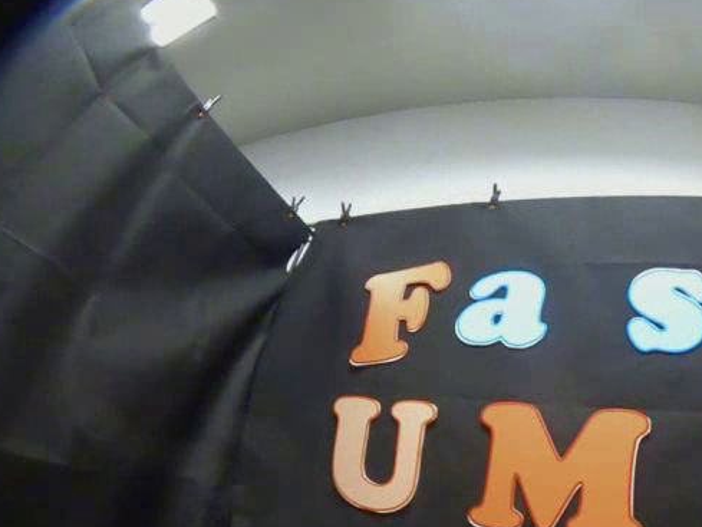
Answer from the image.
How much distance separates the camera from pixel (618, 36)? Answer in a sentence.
The camera is 185.3 centimetres from pixel (618, 36).
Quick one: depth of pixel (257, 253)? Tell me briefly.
155.9 centimetres or so.
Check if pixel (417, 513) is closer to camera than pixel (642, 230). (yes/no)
yes
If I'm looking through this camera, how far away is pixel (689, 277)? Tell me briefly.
Close to 81.9 centimetres.
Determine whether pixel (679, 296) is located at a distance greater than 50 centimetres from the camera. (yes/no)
yes
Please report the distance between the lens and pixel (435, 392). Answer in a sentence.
It's 96.8 centimetres away.
